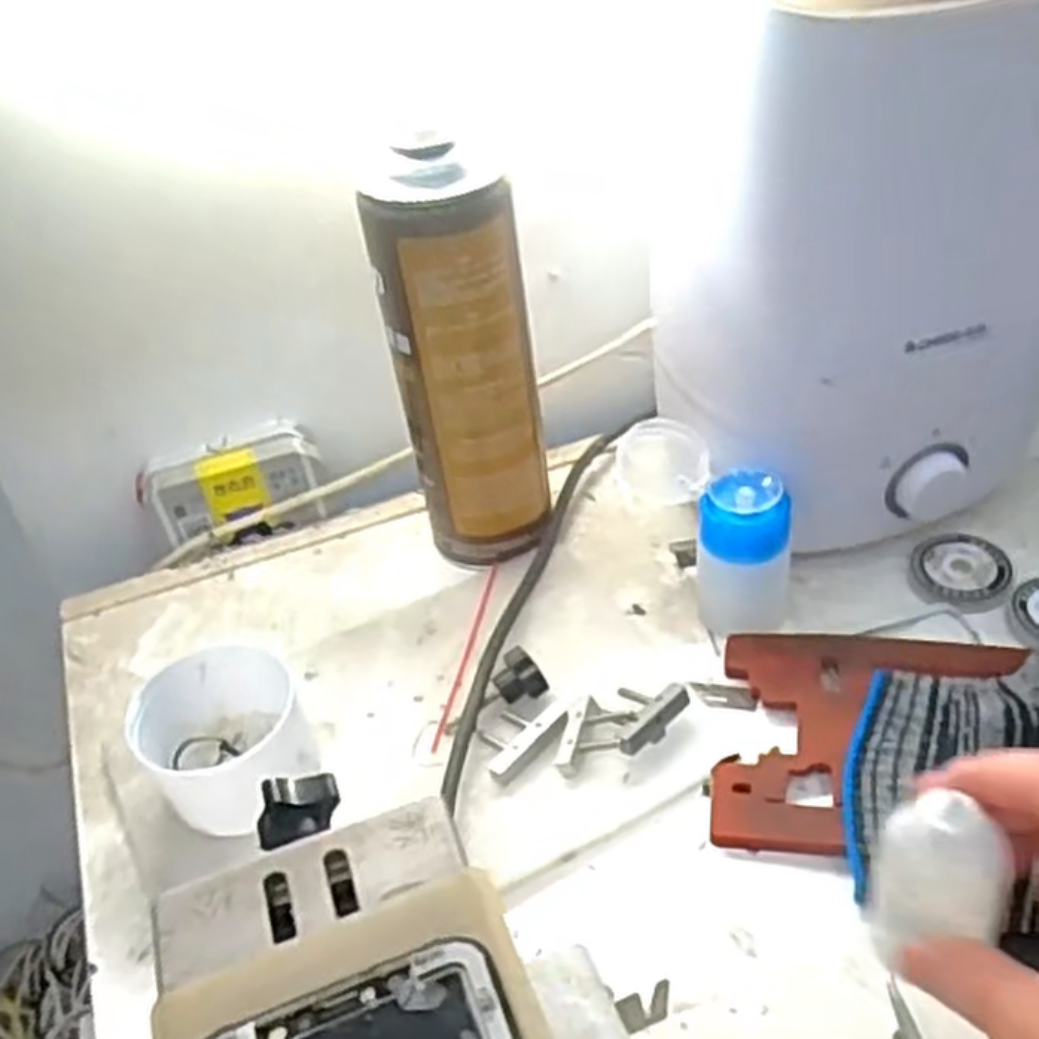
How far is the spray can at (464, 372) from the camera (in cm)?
49.5
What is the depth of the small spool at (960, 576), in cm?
52.5
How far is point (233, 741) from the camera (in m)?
0.424
